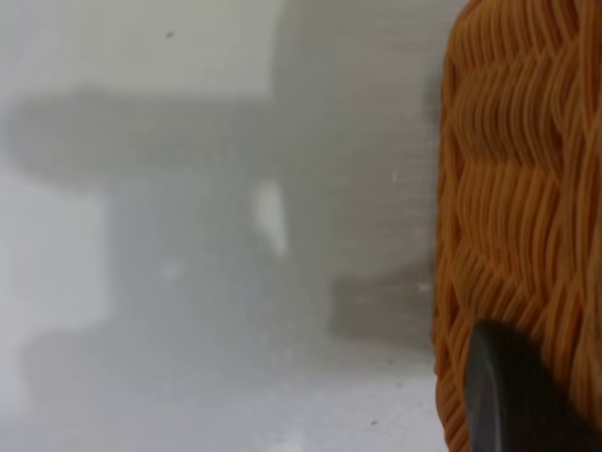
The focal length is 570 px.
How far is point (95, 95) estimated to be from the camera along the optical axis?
18.0cm

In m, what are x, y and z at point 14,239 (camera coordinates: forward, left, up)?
(0.177, 0.089, -0.002)

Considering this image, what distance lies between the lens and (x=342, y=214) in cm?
20.3

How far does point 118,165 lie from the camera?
0.600ft

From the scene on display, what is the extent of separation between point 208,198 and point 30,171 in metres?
0.054

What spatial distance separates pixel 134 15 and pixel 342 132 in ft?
0.250

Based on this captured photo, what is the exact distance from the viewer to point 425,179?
0.210 m

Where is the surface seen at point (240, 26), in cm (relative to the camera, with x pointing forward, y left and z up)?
(18.9, 2.2, 6.7)

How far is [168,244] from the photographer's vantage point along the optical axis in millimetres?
189

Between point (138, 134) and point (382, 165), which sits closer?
point (138, 134)

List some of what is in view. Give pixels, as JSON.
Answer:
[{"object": "outer weave", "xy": [518, 188]}]

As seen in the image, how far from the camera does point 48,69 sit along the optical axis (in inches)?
6.91

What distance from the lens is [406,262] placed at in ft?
0.691

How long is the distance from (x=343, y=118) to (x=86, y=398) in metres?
0.126

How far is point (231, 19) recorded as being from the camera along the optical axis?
18.8 centimetres

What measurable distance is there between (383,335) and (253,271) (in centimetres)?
5.4

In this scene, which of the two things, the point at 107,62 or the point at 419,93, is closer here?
the point at 107,62
